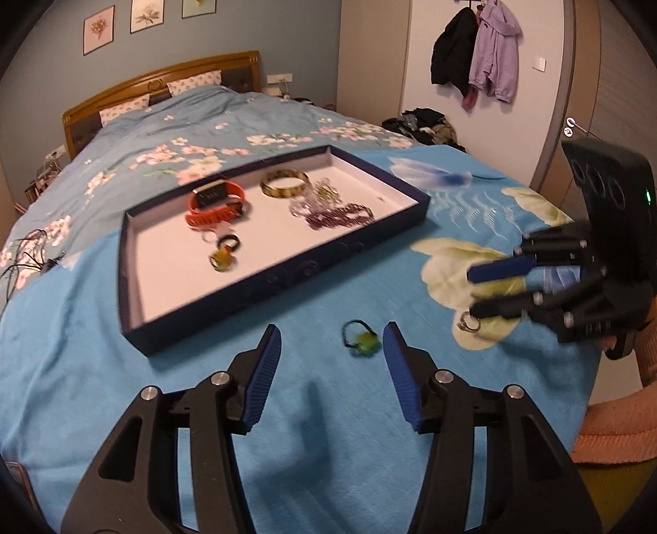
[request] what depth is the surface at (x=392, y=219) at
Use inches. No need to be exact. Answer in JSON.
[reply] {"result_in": 9}
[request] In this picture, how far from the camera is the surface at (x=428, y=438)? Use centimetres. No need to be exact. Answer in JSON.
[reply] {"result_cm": 11}
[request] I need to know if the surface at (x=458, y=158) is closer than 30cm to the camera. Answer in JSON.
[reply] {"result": false}
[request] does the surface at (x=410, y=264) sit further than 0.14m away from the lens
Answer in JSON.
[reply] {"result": true}
